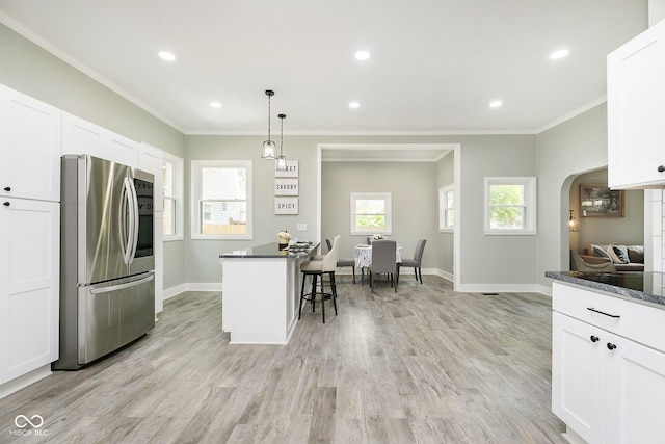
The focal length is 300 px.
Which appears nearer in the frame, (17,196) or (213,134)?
(17,196)

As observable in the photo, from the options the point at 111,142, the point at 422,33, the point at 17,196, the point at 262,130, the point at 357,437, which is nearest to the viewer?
the point at 357,437

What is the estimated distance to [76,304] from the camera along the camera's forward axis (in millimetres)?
2457

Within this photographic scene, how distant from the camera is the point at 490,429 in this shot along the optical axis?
1.73 meters

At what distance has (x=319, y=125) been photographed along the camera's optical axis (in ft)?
16.6

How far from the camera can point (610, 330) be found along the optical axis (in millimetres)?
1309

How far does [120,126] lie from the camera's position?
12.4 ft

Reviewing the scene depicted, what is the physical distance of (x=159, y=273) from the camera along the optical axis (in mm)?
3830

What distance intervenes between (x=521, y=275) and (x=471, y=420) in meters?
4.36

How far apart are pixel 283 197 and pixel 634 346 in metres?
4.71

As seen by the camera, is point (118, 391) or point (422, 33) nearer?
point (118, 391)

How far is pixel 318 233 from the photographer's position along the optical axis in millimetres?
5332

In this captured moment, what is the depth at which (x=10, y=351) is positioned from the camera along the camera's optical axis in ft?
6.82

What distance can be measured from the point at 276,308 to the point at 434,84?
10.4 ft

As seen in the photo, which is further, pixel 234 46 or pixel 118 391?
pixel 234 46

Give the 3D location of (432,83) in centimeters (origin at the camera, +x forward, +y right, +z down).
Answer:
(358, 120, -166)

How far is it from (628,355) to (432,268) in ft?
21.3

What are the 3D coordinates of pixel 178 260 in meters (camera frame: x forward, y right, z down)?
(5.14, -2.66, 0.66)

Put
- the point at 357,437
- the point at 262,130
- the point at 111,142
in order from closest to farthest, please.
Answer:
1. the point at 357,437
2. the point at 111,142
3. the point at 262,130

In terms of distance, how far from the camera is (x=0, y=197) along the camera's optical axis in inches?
80.4

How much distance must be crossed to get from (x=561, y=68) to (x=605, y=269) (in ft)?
11.1

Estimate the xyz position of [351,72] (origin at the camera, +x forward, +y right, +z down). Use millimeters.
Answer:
(3293, 212, -1651)

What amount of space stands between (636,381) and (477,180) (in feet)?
15.2
